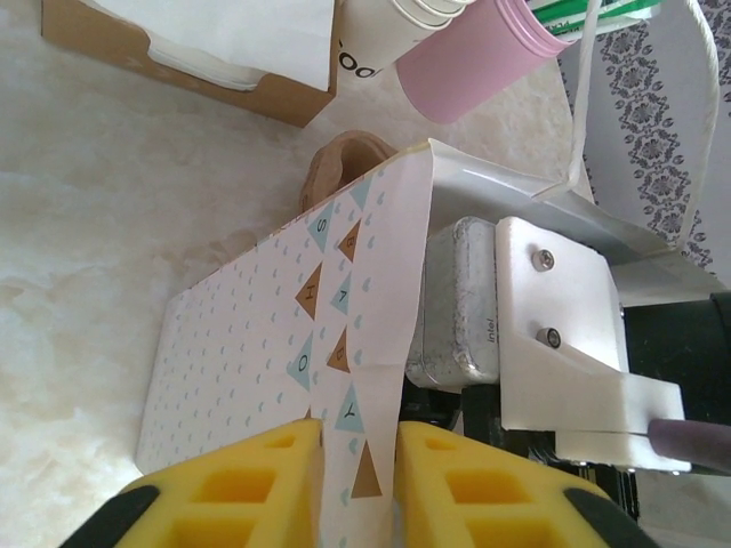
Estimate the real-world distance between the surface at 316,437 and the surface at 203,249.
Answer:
about 28.8 centimetres
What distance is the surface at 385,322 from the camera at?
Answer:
about 10.5 centimetres
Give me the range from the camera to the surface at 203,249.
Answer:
about 34.5 centimetres
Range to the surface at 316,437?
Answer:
about 8.5 centimetres
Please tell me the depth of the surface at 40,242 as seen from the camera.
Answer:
about 28.7 centimetres
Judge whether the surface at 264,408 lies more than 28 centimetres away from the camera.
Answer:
no
